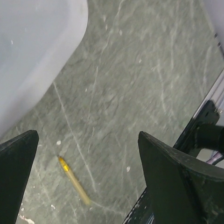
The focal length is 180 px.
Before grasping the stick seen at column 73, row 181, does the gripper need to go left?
yes
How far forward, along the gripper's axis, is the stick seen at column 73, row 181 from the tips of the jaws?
Around 2.7 cm forward.
